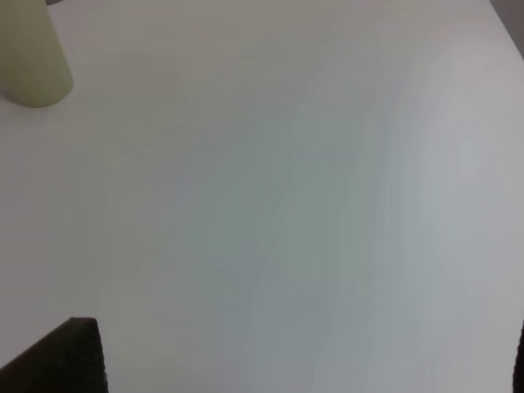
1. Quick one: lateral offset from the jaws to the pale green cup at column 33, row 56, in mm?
Roughly 208 mm to the left for the pale green cup at column 33, row 56.
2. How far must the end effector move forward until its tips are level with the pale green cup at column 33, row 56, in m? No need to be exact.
0.39 m ahead.
